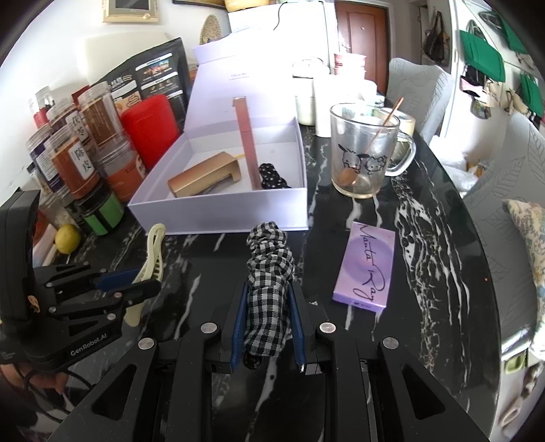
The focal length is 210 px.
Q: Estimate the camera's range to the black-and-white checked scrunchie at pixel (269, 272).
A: Roughly 11.5 centimeters.
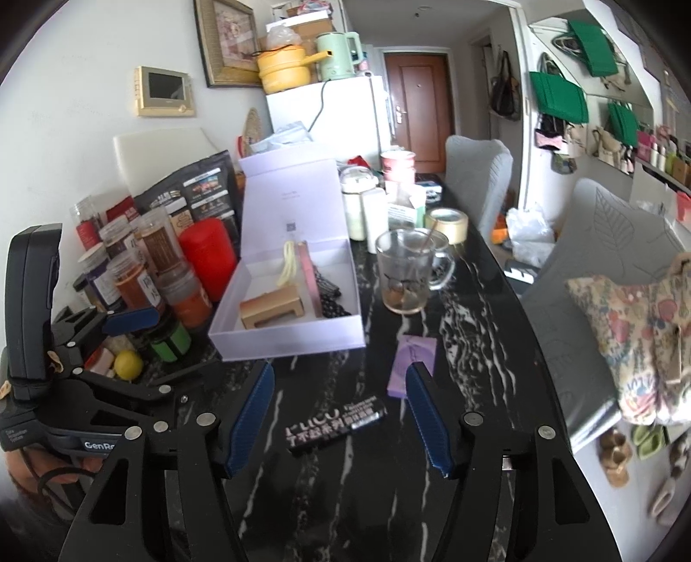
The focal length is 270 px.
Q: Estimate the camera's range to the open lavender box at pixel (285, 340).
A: Roughly 35.6 centimeters.
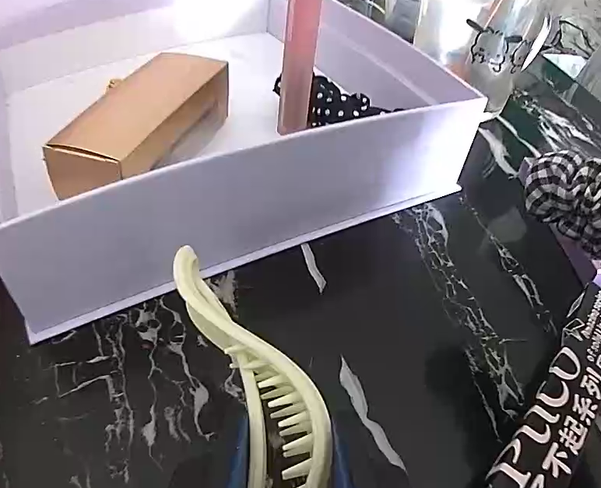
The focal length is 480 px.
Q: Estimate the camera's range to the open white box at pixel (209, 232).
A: Roughly 17.8 centimeters.
